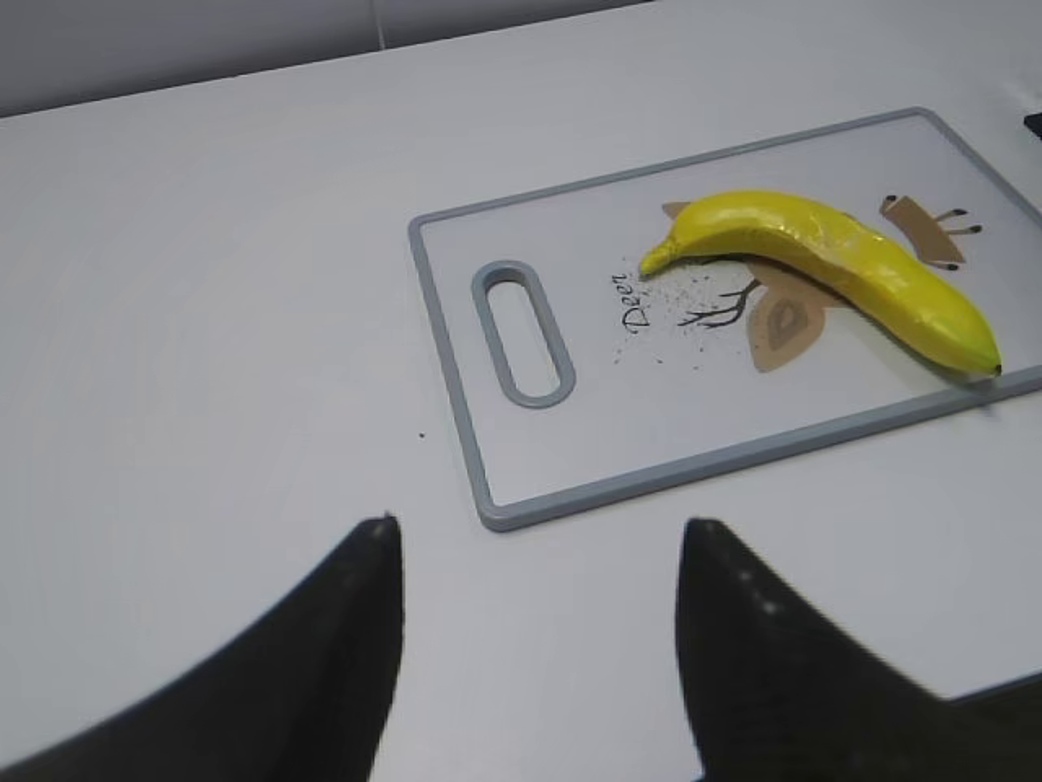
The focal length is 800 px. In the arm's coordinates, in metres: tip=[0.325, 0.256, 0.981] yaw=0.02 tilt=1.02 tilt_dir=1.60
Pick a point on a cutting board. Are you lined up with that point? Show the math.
Cutting board: pixel (624, 386)
Going straight down, the gripper lands: below the picture
Gap right in the picture: about 0.045 m
Gap up in the picture: about 0.200 m
Picture right, in the arm's axes = (cos(yaw), sin(yaw)) = (cos(0.02), sin(0.02)) = (1.000, 0.020)
Picture up, in the arm's axes = (-sin(yaw), cos(yaw)) = (-0.020, 1.000)
Move = gap right * picture right + gap up * picture up = 0.045 * (1.000, 0.020) + 0.200 * (-0.020, 1.000) = (0.041, 0.201) m
Goal = tip + move = (0.325, 0.256) + (0.041, 0.201) = (0.366, 0.457) m
Distance to move = sqrt(0.041^2 + 0.201^2) = 0.205 m
Lined up (within 0.02 m)? 0.205 >= 0.02, so no
